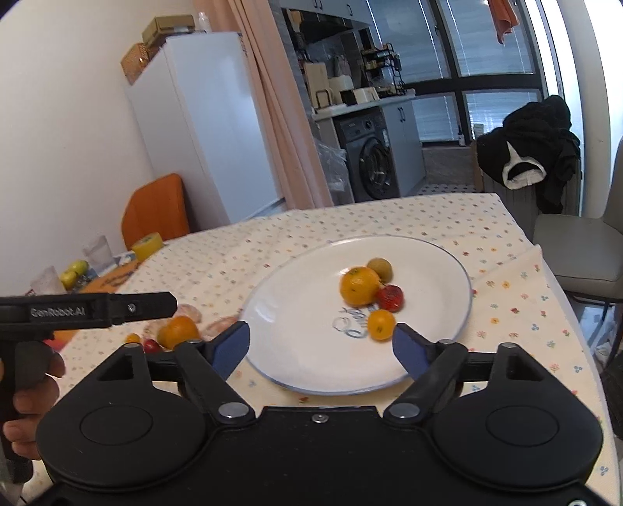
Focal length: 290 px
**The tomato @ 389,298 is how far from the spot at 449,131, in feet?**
8.9 feet

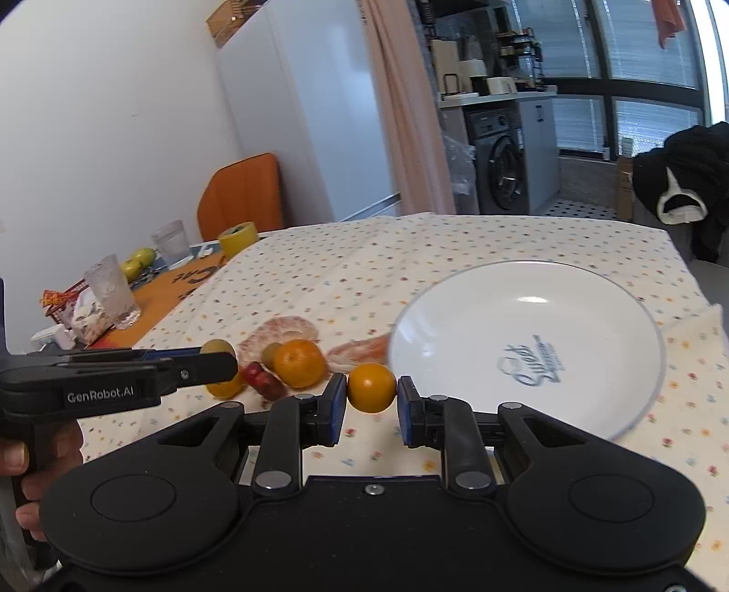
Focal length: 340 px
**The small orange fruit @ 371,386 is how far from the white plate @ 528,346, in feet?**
0.6 feet

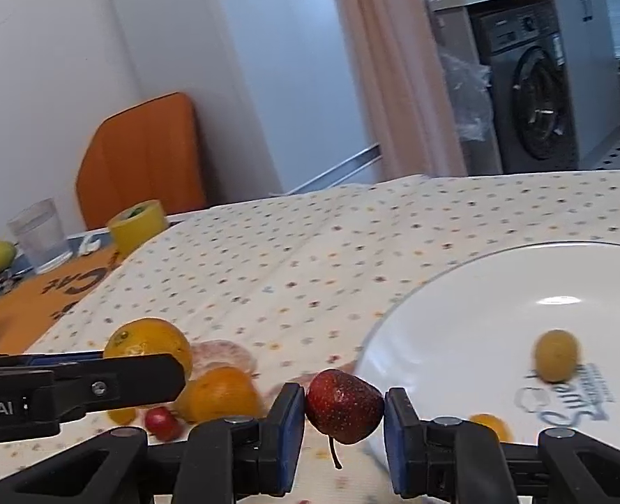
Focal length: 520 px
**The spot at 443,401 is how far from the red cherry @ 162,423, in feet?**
0.6 feet

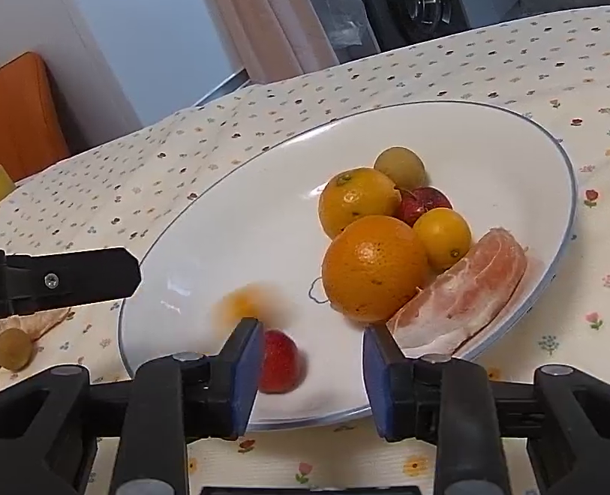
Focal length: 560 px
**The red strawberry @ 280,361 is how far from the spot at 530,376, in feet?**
0.3 feet

